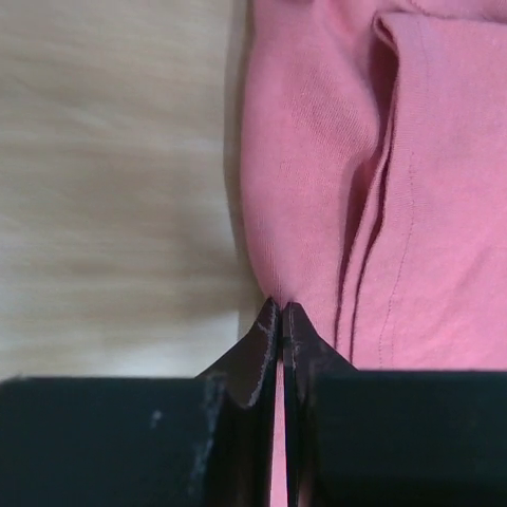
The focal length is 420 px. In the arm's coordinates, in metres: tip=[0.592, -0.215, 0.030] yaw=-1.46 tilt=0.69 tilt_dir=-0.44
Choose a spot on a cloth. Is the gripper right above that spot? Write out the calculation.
Cloth: pixel (435, 176)
Spot straight below the gripper: (279, 302)
Offset right in the image ~ 0.060 m
Offset up in the image ~ 0.045 m
Image right, in the arm's axes = (cos(yaw), sin(yaw)) = (cos(-1.46), sin(-1.46)) = (0.111, -0.994)
Image up, in the arm's axes = (-sin(yaw), cos(yaw)) = (0.994, 0.111)
Move = offset right * image right + offset up * image up = 0.060 * (0.111, -0.994) + 0.045 * (0.994, 0.111) = (0.051, -0.055) m
New position = tip + move = (0.592, -0.215) + (0.051, -0.055) = (0.643, -0.270) m
Distance to move = sqrt(0.051**2 + (-0.055)**2) = 0.075 m
Lined up (within 0.02 m)? 0.075 >= 0.02, so no
